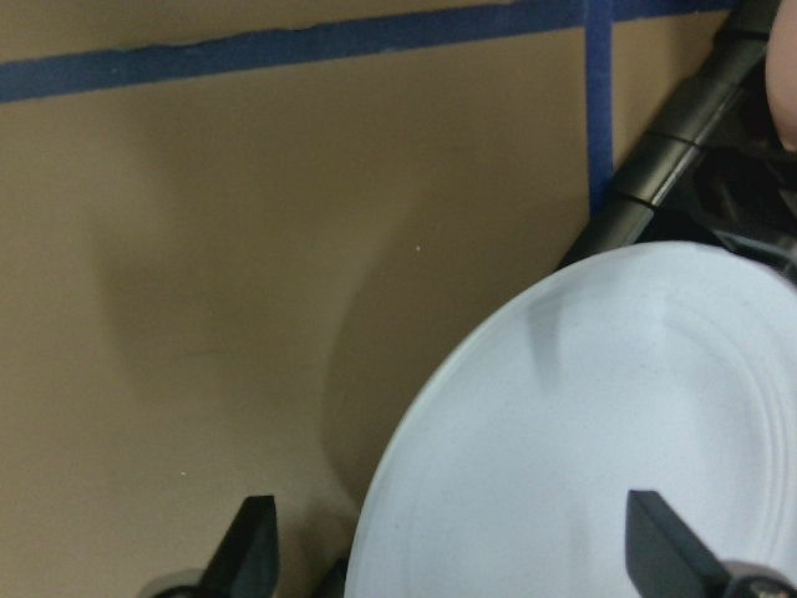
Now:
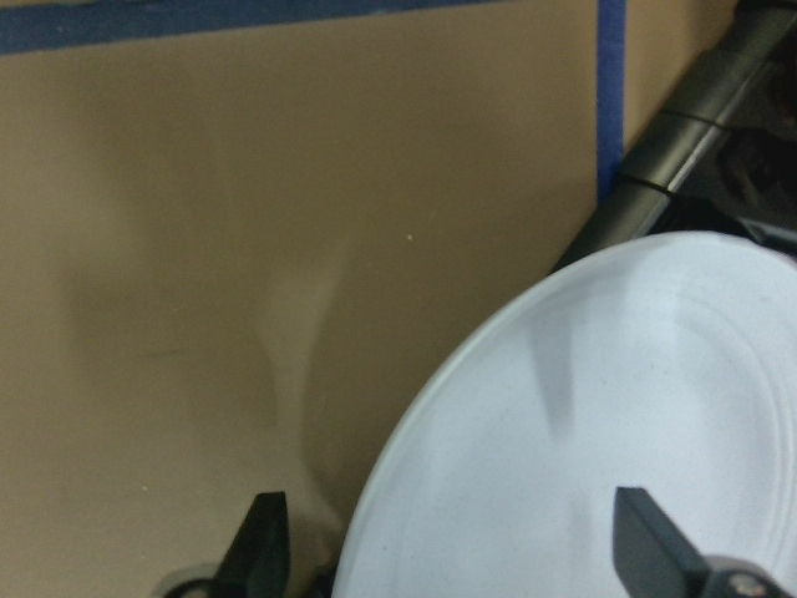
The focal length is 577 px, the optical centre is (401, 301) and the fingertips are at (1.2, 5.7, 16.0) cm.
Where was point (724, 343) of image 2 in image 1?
[711, 344]
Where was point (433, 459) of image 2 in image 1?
[438, 449]
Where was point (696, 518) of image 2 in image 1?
[691, 511]
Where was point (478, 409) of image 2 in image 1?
[482, 403]
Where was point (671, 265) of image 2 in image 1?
[657, 272]
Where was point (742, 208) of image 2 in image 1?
[716, 221]
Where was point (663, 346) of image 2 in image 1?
[653, 347]
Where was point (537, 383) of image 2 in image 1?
[537, 380]
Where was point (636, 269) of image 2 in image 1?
[624, 275]
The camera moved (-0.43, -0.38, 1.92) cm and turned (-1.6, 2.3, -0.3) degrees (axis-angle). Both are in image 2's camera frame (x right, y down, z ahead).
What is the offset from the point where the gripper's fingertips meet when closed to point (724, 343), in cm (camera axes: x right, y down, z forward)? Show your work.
In image 1: (711, 344)
Lens distortion: small
Corrected for the turn = (711, 344) rotated by (1.6, -2.3, 0.3) degrees = (681, 329)
Parallax in x = 681 - 724 = -43 px
Pixels from centre = 681 - 401 = 280 px
Depth = (focal length * move right - pixels from centre * move ahead) / parallax = (577 * (-0.43) - 280 * 1.92) / (-43) = (-248.11 - 537.6) / (-43) = -785.71 / (-43) = 18.3 cm
Right of the camera = (x - centre x) * depth / focal length = (724 - 401) * 18.3 / 577 = 10.2 cm
Down from the camera = (y - centre y) * depth / focal length = (343 - 301) * 18.3 / 577 = 1.3 cm
Offset = (right, down, depth) - fingertips = (10.2, 1.3, 18.3) - (1.2, 5.7, 16.0) = (9.0, -4.4, 2.3) cm
Would the fingertips close on that exact spot? no
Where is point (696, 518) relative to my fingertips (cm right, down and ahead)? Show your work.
In image 1: (691, 511)
Lens distortion: small
Corrected for the turn = (691, 511) rotated by (1.6, -2.3, 0.3) degrees = (659, 491)
Parallax in x = 659 - 696 = -37 px
Pixels from centre = 659 - 401 = 258 px
Depth = (focal length * move right - pixels from centre * move ahead) / parallax = (577 * (-0.43) - 258 * 1.92) / (-37) = (-248.11 - 495.36) / (-37) = -743.47 / (-37) = 20.1 cm
Right of the camera = (x - centre x) * depth / focal length = (696 - 401) * 20.1 / 577 = 10.3 cm
Down from the camera = (y - centre y) * depth / focal length = (518 - 301) * 20.1 / 577 = 7.6 cm
Offset = (right, down, depth) - fingertips = (10.3, 7.6, 20.1) - (1.2, 5.7, 16.0) = (9.1, 1.9, 4.1) cm
Would the fingertips close on that exact spot? no
